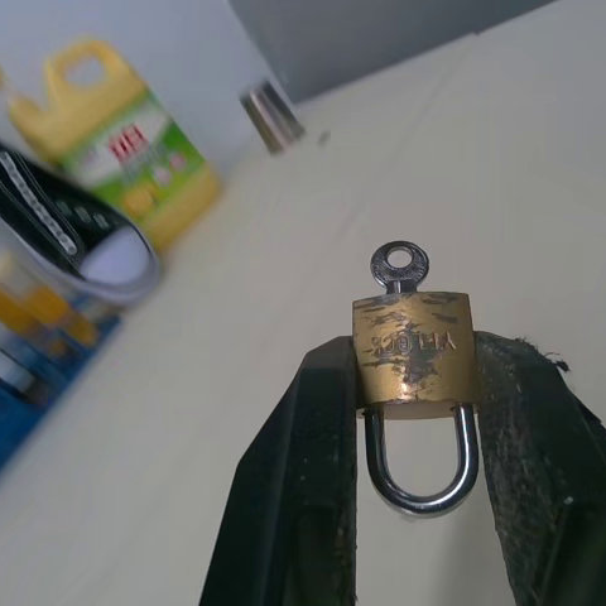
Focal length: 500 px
Width of the key please. Answer in centimeters.
Answer:
1.2 cm.
What is the depth value of the brass padlock? Answer in centimeters.
Answer:
8.8 cm.
Find the distance between the brass padlock and the key. Answer in centimeters.
Answer:
2.1 cm.
The key — depth? Answer in centimeters.
Answer:
10.2 cm.
